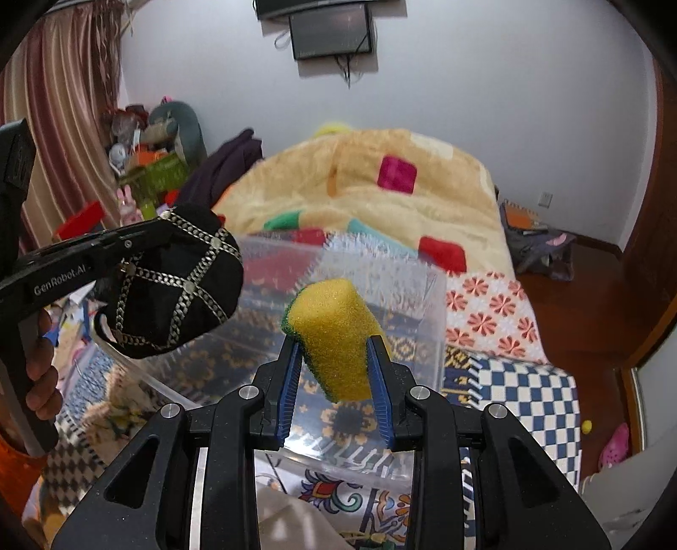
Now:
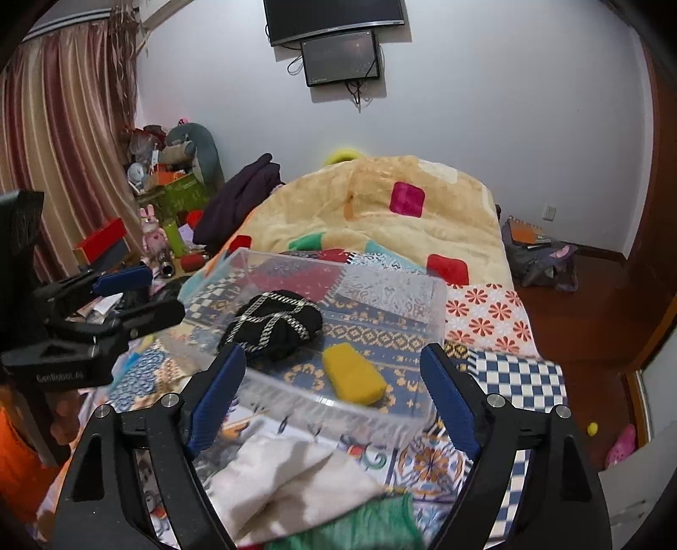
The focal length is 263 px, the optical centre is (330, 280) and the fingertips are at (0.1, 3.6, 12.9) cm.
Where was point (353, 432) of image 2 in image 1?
[321, 465]
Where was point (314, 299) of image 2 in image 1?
[282, 288]
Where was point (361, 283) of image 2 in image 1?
[340, 269]
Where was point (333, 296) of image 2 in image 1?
[304, 284]
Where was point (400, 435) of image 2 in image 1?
[380, 471]
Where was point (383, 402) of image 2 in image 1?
[360, 427]
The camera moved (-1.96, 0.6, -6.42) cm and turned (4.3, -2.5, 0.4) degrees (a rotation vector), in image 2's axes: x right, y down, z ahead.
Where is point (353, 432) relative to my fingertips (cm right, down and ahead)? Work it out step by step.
Same point in image 1: (321, 465)
Lens distortion: too large to triangulate
Estimated depth ≈ 19.0 cm
Right of the camera ≈ 1.9 cm
Down from the camera ≈ 12.6 cm
From the fingertips = (right, down, depth) - fingertips = (1.9, 12.6, 19.0) - (0.1, 3.6, 12.9) = (1.8, 9.0, 6.1) cm
Between the fingers? no
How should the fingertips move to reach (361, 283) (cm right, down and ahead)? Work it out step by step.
Same point in image 1: (340, 269)
Lens distortion: small
With the camera's turn undone = (340, 269) rotated by (-4.3, 2.5, -0.4) degrees = (352, 289)
Disparity in x = 352 - 361 = -9 px, too small to triangulate
Estimated depth ≈ 29.3 cm
Right of the camera = (x - centre x) × depth / focal length = (361 - 330) × 29.3 / 263 = 3.5 cm
Down from the camera = (y - centre y) × depth / focal length = (283 - 280) × 29.3 / 263 = 0.3 cm
From the fingertips = (right, down, depth) - fingertips = (3.5, 0.3, 29.3) - (0.1, 3.6, 12.9) = (3.4, -3.3, 16.4) cm
Between the fingers? no
